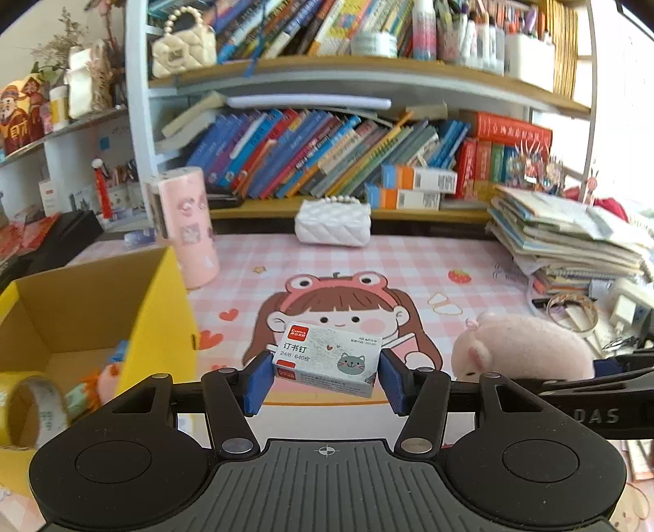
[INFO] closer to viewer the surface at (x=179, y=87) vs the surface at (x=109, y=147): the surface at (x=179, y=87)
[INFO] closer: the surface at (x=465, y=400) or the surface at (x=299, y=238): the surface at (x=465, y=400)
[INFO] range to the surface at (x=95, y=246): 56 centimeters
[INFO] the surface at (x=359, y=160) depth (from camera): 57 centimeters
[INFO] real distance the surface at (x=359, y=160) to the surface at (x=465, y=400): 55 centimeters
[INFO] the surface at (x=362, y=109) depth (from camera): 52 centimeters
